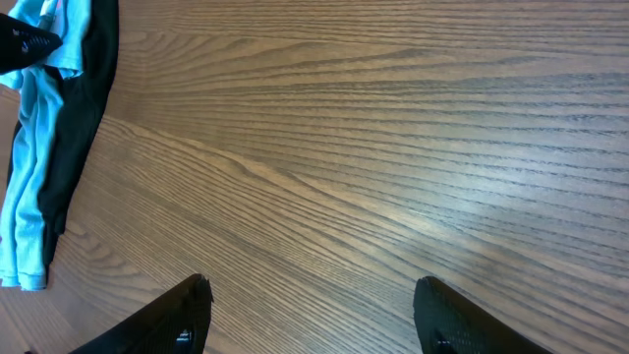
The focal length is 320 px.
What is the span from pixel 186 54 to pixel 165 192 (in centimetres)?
16.5

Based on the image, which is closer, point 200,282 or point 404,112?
point 200,282

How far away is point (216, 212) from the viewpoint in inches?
12.67

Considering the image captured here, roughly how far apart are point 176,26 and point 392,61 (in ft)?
0.955

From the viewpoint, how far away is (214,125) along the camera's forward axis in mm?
339

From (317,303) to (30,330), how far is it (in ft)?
1.630

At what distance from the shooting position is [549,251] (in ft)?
0.615

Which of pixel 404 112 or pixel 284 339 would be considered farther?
pixel 284 339

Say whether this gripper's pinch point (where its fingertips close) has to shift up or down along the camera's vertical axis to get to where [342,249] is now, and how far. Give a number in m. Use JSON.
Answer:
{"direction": "down", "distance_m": 0.023}

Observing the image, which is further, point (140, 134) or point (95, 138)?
point (95, 138)

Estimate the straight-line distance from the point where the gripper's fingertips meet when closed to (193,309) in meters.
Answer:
0.033

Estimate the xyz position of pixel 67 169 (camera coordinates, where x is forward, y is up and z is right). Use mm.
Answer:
(456, 9, -353)

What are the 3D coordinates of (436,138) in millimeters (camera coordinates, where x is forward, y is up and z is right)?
(227, 27, 89)

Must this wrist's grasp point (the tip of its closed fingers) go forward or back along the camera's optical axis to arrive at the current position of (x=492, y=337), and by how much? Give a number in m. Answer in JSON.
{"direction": "back", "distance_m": 0.036}

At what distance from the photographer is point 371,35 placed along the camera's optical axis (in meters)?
0.262

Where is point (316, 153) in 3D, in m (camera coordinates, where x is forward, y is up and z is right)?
(0.274, 0.019, 0.005)

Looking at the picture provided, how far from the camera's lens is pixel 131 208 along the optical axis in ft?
1.290

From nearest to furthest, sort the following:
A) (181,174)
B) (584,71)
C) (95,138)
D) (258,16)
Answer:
(584,71) < (258,16) < (181,174) < (95,138)

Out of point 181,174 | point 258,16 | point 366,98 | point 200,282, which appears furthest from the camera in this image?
point 181,174

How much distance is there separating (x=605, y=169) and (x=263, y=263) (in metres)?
0.249

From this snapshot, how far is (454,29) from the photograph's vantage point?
0.757 ft

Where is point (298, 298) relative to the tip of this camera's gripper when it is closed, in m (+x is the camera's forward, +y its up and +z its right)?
(0.169, -0.067, -0.011)

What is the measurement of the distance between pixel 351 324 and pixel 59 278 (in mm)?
451

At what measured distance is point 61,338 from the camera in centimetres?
43.3

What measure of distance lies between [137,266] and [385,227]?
302 millimetres

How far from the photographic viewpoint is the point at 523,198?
19.7 centimetres

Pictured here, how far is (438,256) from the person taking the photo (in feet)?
0.711
